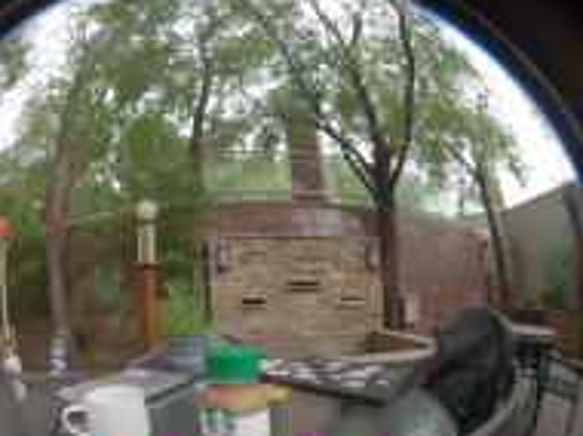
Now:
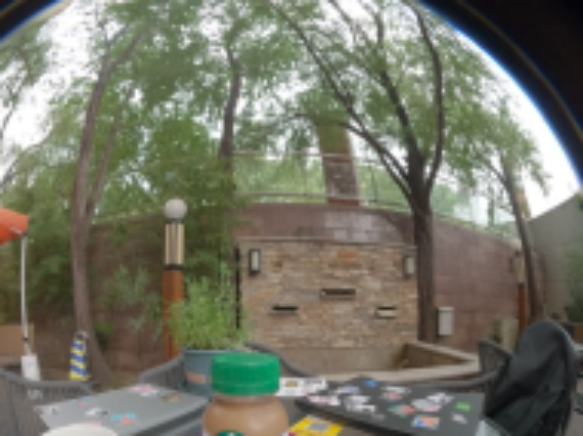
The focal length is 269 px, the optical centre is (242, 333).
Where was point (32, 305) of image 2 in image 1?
[11, 308]
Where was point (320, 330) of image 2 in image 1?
[287, 321]
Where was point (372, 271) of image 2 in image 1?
[336, 264]
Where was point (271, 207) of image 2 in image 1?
[238, 205]
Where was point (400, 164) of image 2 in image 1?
[366, 160]
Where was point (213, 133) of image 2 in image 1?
[182, 130]
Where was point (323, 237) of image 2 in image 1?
[289, 233]
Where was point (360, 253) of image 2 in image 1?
[324, 247]
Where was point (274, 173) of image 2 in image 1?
[243, 169]
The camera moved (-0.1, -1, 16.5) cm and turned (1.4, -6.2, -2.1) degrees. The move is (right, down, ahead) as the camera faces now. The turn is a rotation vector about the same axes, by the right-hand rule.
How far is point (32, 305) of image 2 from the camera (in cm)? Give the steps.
Match in image 1: (11, 308)
Lens distortion: too large to triangulate
Depth by eye ≈ 311.9 cm
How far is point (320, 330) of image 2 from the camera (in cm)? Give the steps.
Match in image 1: (287, 321)
Lens distortion: small
With the camera's turn undone = (287, 321) rotated by (-1.4, 6.2, 2.1) degrees = (318, 330)
Shift in x = 318 - 320 = -2 px, too small to triangulate
Depth by eye ≈ 332.6 cm
